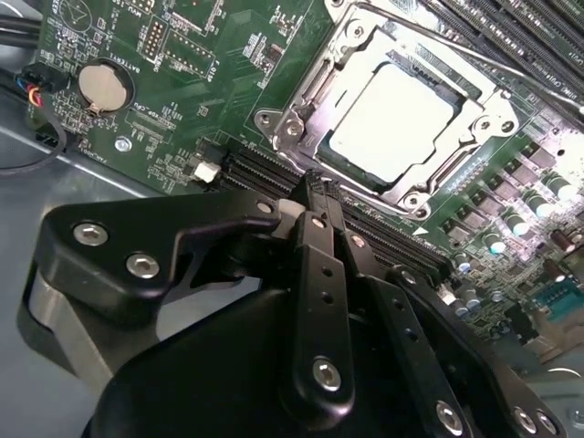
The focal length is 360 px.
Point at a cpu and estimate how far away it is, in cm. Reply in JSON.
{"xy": [391, 118], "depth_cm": 15.3}
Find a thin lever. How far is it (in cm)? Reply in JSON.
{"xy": [479, 56], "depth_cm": 14.3}
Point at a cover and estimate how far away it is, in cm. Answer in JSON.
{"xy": [429, 187], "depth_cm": 17.5}
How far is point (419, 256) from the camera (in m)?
0.204
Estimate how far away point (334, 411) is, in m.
0.058
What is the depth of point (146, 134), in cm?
16.9
